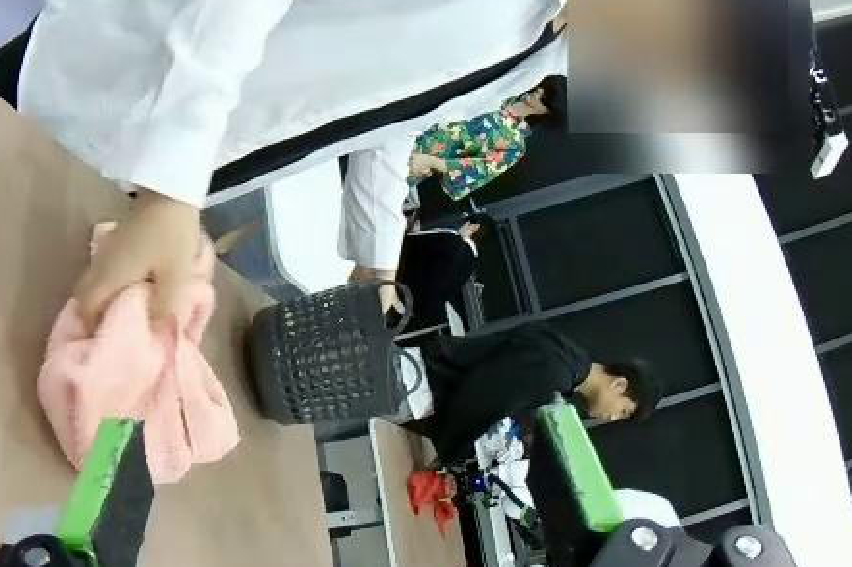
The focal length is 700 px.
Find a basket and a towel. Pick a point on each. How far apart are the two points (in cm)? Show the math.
Basket: pixel (320, 350), depth: about 97.6 cm
Towel: pixel (137, 369), depth: about 59.7 cm
Gap in the image plane: about 15.7 cm
Depth gap = 97.6 - 59.7 = 37.9 cm
Total distance = sqrt(gap in the image plane^2 + depth gap^2) = sqrt(15.7^2 + 37.9^2) = 41.0 cm
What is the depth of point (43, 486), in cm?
58.1
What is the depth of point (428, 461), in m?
2.646
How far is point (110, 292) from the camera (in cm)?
59.8
